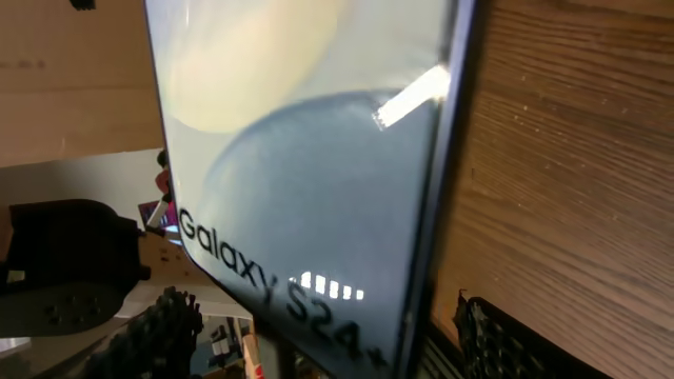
- Say which is nearer to the lens: the spot at pixel <88, 72> or the spot at pixel <514, 264>.
= spot at pixel <514, 264>
- Can you tell me which is farther away, the spot at pixel <126, 160> or the spot at pixel <55, 59>?
= spot at pixel <126, 160>
- Estimate the distance that separates the spot at pixel <126, 160> and the spot at pixel <39, 18>. Use cm. Number only.
= 259.2
- what depth is the spot at pixel <481, 102> at
Use cm. Number only.
= 30.1
- depth from camera for the spot at pixel <39, 18>
Use cm. Number only.
= 58.0
- Camera-to-spot at pixel <205, 17> range? Use cm. Number only.
= 6.8
- If you measured straight from the spot at pixel <205, 17> to the spot at pixel <514, 264> with a ruler, what would you get? Use cm. Number only.
= 31.7
